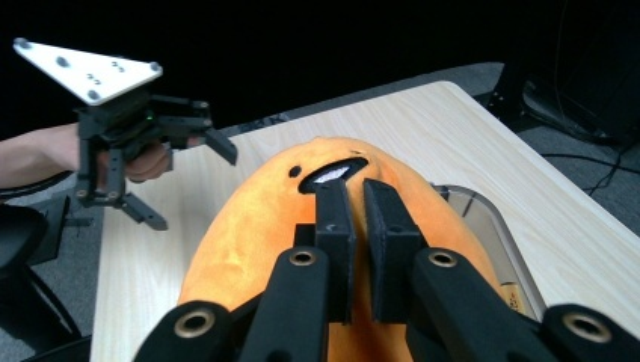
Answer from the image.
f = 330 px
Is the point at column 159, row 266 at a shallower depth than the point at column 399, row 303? No
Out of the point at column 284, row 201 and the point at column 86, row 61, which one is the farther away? point at column 86, row 61
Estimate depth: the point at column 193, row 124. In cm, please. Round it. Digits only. 32
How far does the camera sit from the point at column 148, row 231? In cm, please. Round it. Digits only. 42
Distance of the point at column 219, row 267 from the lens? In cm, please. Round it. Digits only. 10
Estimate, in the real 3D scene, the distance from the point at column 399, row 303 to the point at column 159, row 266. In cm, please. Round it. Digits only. 38
